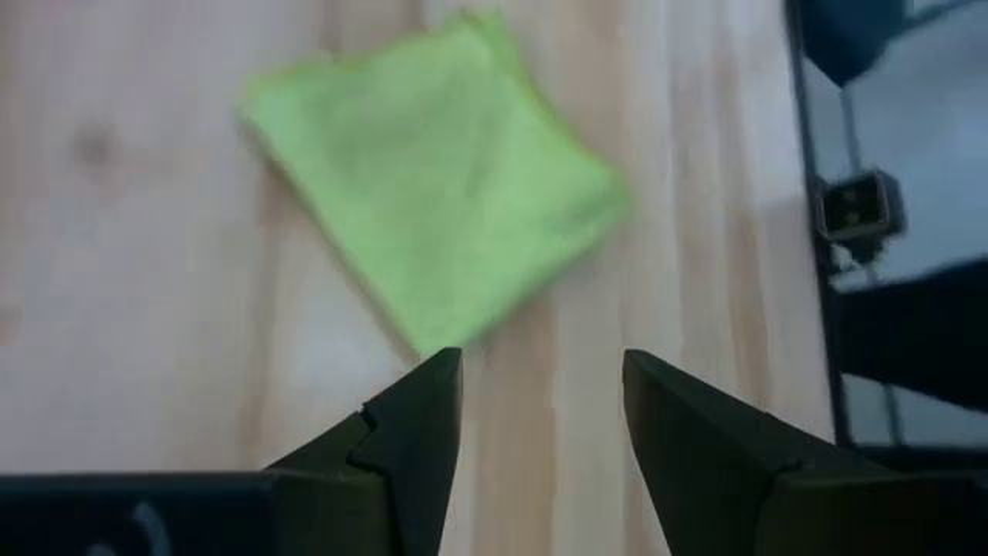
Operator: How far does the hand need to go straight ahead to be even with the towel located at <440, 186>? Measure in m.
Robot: 0.16 m.
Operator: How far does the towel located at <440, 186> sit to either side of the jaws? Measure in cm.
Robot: 4 cm left.
